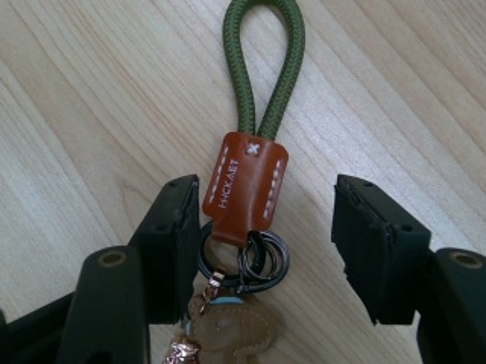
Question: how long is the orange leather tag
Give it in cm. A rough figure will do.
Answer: about 4 cm

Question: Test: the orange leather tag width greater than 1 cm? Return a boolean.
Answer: true

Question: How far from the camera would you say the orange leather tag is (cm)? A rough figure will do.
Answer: about 12 cm

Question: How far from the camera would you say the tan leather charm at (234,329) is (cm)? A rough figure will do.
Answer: about 12 cm

